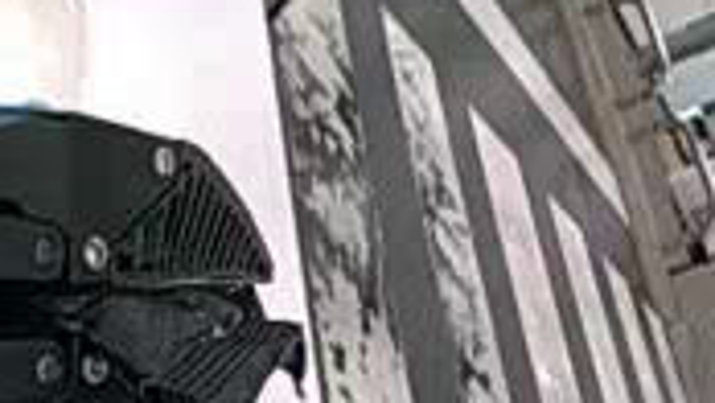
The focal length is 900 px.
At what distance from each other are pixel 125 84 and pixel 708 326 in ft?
24.257

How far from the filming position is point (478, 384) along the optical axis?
9.174 ft

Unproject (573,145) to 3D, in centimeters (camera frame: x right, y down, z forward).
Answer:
(146.5, -38.6, 600.9)

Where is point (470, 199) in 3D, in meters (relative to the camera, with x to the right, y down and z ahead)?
(0.447, -0.008, 3.522)

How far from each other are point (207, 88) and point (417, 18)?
135.98 inches

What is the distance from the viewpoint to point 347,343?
2196 mm

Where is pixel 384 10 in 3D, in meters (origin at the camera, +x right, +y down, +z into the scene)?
(0.118, -0.715, 3.524)

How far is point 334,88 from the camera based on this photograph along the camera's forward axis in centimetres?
279.6

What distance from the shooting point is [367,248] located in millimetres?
2510

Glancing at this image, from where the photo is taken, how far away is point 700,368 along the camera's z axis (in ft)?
22.720

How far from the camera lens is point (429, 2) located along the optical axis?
4.221 meters

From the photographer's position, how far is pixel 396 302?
2543 millimetres

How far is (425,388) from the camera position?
247.1 cm

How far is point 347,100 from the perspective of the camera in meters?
2.842

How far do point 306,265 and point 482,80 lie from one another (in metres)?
2.545
